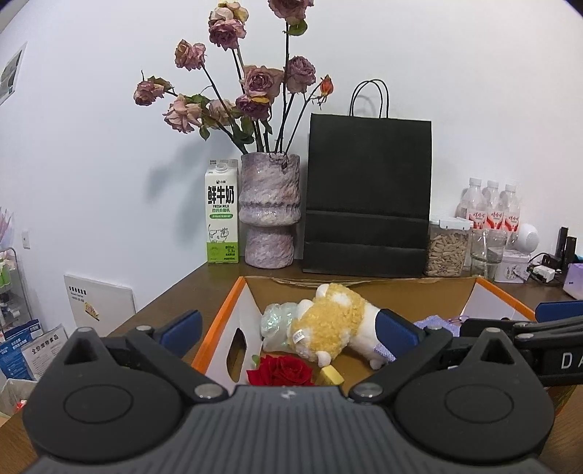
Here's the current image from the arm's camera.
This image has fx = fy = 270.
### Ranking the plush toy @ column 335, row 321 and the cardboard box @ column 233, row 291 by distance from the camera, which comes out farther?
the cardboard box

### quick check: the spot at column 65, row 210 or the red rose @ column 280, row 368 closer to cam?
the red rose @ column 280, row 368

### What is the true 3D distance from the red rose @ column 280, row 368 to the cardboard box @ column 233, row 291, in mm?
108 mm

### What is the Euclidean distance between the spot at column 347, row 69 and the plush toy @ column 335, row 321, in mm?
601 mm

